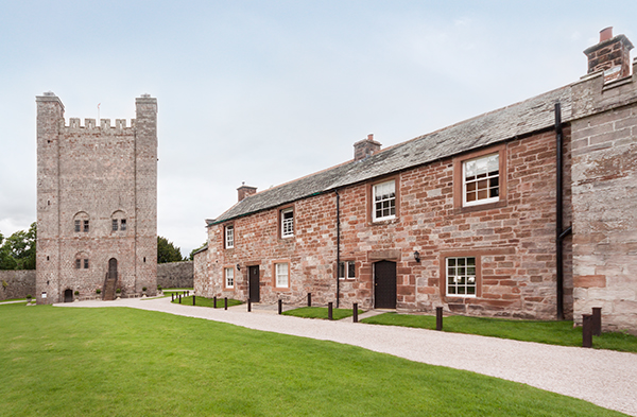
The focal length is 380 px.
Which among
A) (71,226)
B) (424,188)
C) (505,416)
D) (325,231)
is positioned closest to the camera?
(505,416)

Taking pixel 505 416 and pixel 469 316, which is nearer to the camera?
pixel 505 416

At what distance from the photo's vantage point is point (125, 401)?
507 centimetres

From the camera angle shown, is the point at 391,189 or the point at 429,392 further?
the point at 391,189

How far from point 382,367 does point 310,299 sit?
38.6 feet

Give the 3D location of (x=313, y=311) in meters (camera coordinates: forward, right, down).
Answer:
(15.75, -0.20, 4.28)

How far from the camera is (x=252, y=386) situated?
219 inches

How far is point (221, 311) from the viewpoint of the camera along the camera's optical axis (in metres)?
18.3

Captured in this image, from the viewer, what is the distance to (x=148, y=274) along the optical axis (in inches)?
1384

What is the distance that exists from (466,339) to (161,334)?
25.9ft

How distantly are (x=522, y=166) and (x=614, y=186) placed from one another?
2.66 m

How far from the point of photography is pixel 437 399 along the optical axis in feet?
16.4

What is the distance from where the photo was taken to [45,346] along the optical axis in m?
8.99

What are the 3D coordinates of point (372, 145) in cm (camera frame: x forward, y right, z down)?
(2061, 292, -341)

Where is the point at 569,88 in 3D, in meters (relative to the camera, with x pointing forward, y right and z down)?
(12.67, 8.40, -4.01)

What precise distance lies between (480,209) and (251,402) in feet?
32.4

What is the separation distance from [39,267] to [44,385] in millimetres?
34266

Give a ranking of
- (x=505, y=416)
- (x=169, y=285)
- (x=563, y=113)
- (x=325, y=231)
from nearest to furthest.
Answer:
(x=505, y=416)
(x=563, y=113)
(x=325, y=231)
(x=169, y=285)

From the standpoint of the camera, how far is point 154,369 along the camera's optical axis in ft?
21.3

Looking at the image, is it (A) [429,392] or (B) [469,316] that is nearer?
(A) [429,392]

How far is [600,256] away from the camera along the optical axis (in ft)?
29.8

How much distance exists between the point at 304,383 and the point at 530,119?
11.0 metres

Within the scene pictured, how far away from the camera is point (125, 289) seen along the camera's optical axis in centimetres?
3444
